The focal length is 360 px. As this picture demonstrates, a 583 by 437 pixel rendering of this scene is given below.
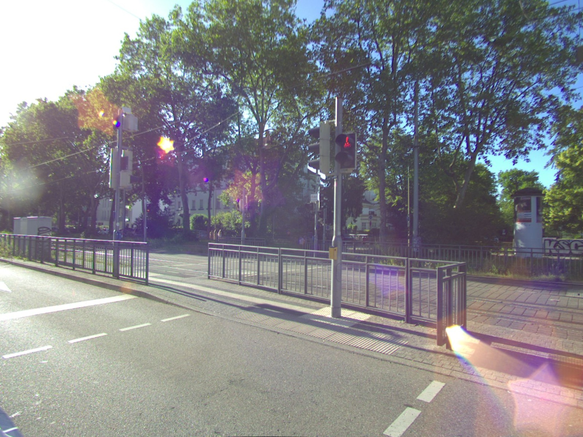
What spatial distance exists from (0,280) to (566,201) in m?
37.9

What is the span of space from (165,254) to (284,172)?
11768 millimetres

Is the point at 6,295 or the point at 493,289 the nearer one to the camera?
the point at 6,295

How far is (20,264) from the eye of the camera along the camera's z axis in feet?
40.4

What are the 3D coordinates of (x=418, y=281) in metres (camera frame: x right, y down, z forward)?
(3.57, 1.73, 10.58)

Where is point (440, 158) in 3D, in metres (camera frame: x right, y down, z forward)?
(9.55, -3.74, 24.09)

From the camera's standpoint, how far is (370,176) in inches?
1740

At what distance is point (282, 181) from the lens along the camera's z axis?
33.3 m

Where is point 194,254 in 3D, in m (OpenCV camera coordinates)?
(-5.46, 1.95, 20.17)

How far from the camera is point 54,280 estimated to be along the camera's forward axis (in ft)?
31.4

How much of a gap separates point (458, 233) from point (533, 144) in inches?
303

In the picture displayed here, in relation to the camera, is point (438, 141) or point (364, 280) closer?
point (364, 280)

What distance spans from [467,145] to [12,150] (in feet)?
160

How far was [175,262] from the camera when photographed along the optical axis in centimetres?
1509

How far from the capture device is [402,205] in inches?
1806

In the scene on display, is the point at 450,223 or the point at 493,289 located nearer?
the point at 493,289

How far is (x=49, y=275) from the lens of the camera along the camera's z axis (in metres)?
10.4

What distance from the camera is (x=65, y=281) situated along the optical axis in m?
9.34

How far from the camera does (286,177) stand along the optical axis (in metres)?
33.0

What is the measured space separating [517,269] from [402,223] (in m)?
34.5

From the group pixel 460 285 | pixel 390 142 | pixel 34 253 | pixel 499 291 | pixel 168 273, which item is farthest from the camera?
pixel 390 142

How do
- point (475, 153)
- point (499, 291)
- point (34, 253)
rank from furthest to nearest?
point (475, 153) → point (34, 253) → point (499, 291)

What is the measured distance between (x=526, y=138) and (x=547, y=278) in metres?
15.3
